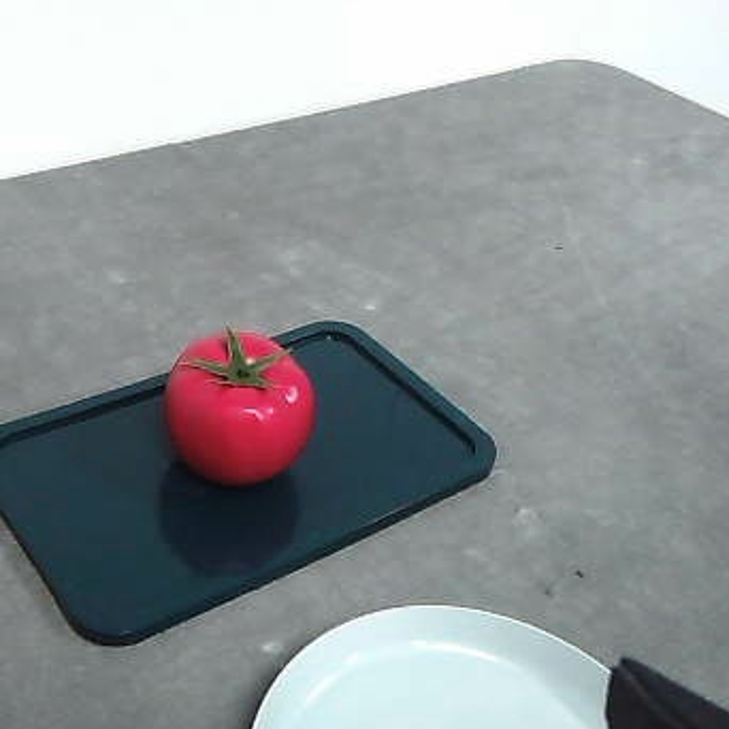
**Name the horizontal direction in the image that the tray at <401, 455> should be moved to align with the gripper. Format: JSON**
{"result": "left"}

**In the direction the gripper is pointing, would moving 600 millimeters take the fingertips beyond the tray at <401, 455>? Format: JSON**
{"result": true}

